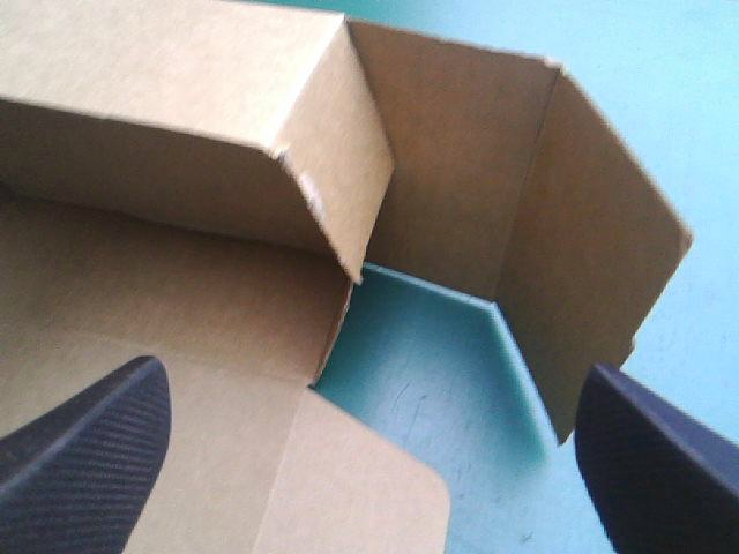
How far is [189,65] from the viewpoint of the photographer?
0.252m

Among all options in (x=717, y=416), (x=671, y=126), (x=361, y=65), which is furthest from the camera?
(x=671, y=126)

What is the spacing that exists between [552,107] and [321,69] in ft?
0.361

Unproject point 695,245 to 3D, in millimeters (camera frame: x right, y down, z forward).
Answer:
(239, -4, 420)

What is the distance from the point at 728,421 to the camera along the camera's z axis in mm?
347

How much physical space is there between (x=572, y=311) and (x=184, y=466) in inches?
9.20

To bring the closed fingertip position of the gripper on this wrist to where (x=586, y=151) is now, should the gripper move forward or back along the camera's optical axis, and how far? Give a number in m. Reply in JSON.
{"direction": "forward", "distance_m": 0.136}

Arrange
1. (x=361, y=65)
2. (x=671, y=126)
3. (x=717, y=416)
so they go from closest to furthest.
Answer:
(x=361, y=65), (x=717, y=416), (x=671, y=126)

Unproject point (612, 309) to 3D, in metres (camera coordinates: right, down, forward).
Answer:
(0.111, 0.027, 0.259)

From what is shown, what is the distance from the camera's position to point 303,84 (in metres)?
0.243

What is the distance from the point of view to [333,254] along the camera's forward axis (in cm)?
41.2

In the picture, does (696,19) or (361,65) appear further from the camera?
(696,19)

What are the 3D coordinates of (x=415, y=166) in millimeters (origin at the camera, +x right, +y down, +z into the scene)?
(27, -48, 330)

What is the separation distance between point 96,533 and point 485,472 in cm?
27.6

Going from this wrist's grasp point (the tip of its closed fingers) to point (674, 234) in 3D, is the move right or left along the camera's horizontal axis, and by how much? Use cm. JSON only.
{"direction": "right", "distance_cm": 11.3}

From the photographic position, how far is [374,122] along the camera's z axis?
0.308m

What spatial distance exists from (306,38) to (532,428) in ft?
0.838

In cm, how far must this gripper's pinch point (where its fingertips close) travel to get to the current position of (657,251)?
15.5

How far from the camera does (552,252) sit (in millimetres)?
303

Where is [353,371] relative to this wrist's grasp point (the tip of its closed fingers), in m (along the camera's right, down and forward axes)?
(-0.010, 0.046, 0.244)

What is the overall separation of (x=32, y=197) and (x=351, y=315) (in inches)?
10.27

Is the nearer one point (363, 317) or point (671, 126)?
point (363, 317)

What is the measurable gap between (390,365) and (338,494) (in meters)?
0.084

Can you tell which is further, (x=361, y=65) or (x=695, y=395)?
(x=695, y=395)

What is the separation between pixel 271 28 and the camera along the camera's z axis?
26.4 centimetres

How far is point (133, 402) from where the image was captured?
104 mm

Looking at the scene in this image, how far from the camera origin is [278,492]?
32.5 centimetres
